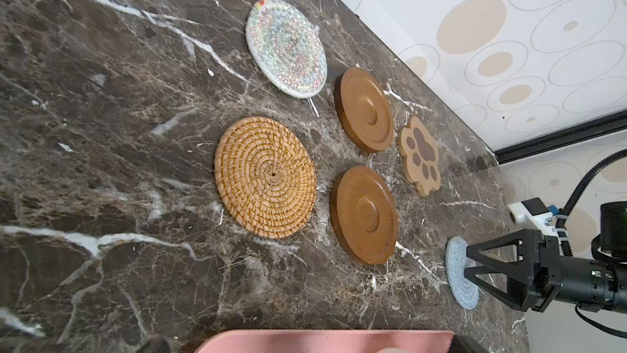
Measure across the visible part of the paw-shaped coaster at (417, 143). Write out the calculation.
Physical span ≈ 12.3 cm
Edge pixels: (413, 117), (427, 195)
Span in the image = √((427 − 413)² + (195 − 117)²) = 79 px
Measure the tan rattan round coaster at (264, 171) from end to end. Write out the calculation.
Physical span ≈ 10.5 cm
Edge pixels: (235, 122), (294, 232)
Span in the image = √((294 − 235)² + (232 − 122)²) = 125 px
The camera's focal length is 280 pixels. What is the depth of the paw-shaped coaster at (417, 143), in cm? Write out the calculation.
Distance from the camera = focal length × physical span ÷ span in the image = 280 × 12.3 ÷ 79 = 43.6 cm
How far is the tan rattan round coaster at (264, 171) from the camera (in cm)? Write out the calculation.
Distance from the camera = focal length × physical span ÷ span in the image = 280 × 10.5 ÷ 125 = 23.5 cm
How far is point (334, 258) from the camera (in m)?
0.29
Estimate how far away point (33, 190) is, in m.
0.16
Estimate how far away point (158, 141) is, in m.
0.20
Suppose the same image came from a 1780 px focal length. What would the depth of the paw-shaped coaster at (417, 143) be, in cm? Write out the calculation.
Distance from the camera = focal length × physical span ÷ span in the image = 1780 × 12.3 ÷ 79 = 277.1 cm
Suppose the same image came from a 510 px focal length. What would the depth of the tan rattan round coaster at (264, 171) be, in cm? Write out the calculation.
Distance from the camera = focal length × physical span ÷ span in the image = 510 × 10.5 ÷ 125 = 42.8 cm
